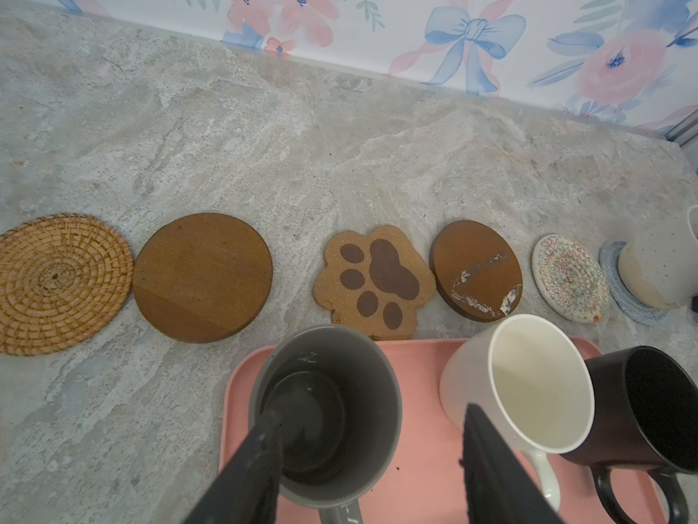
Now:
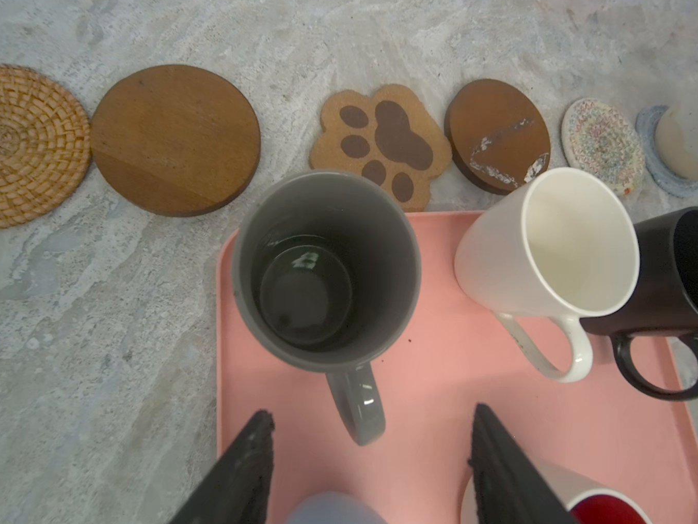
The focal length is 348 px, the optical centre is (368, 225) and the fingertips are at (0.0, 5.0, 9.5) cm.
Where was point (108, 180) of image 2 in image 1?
[141, 310]
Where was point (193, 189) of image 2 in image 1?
[212, 319]
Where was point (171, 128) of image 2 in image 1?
[200, 266]
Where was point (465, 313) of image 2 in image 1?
[450, 440]
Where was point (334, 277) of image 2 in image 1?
[328, 399]
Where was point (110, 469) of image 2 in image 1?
out of view
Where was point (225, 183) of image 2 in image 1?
[239, 313]
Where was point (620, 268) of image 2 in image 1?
[578, 407]
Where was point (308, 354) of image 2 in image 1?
[301, 487]
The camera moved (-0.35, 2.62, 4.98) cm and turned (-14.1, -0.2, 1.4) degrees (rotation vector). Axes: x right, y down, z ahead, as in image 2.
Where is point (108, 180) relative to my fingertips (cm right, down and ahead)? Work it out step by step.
Same point in image 1: (141, 310)
Lens distortion: small, but non-square pixels can throw off triangulation
Estimated depth ≈ 22.5 cm
Right of the camera ≈ -16.8 cm
Down from the camera ≈ -2.7 cm
Offset = (right, down, depth) − fingertips = (-16.8, -2.7, 22.5) − (0.0, 5.0, 9.5) = (-16.8, -7.7, 13.0) cm
Between the fingers? no
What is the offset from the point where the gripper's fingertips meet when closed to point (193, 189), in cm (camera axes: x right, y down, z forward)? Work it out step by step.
Same point in image 1: (212, 319)
Lens distortion: small, but non-square pixels can throw off triangulation
Estimated depth ≈ 23.6 cm
Right of the camera = (x − centre x) × depth ÷ focal length = (193 − 368) × 23.6 ÷ 348 = -11.9 cm
Down from the camera = (y − centre y) × depth ÷ focal length = (189 − 225) × 23.6 ÷ 348 = -2.4 cm
Offset = (right, down, depth) − fingertips = (-11.9, -2.4, 23.6) − (0.0, 5.0, 9.5) = (-11.9, -7.4, 14.1) cm
Between the fingers? no
